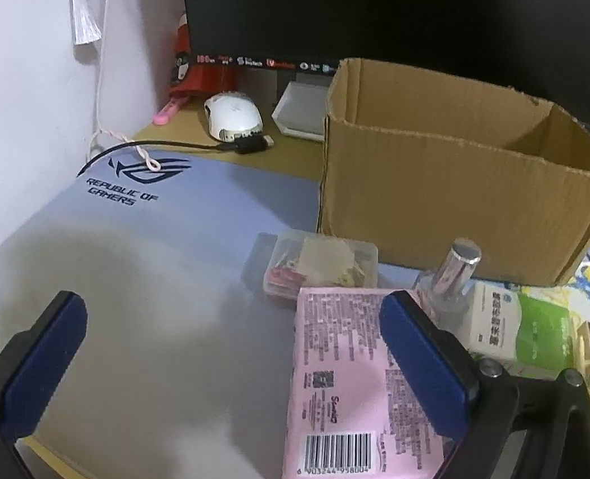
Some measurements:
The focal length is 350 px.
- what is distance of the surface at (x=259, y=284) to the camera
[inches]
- About 9 in from the camera.
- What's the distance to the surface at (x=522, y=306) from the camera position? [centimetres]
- Approximately 17 cm.
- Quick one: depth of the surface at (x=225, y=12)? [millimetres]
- Its depth is about 285 mm.
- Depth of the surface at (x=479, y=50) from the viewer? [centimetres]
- 26 cm or so.
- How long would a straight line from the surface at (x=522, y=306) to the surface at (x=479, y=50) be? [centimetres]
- Approximately 23 cm.
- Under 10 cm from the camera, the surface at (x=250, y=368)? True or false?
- false
